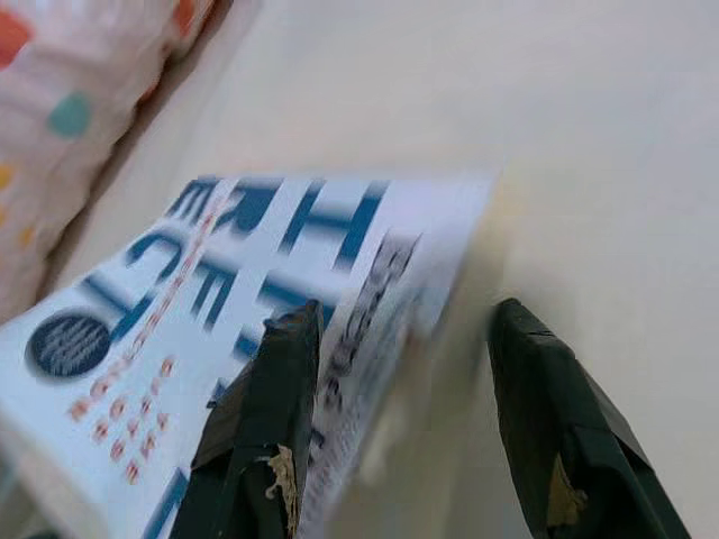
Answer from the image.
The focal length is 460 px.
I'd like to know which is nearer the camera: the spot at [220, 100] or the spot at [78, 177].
The spot at [220, 100]
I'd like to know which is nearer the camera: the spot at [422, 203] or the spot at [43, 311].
The spot at [422, 203]
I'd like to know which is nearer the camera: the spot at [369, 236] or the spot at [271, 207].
The spot at [369, 236]
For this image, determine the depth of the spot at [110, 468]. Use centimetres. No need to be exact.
15 centimeters
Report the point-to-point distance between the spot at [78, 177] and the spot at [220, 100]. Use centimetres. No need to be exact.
13 centimeters
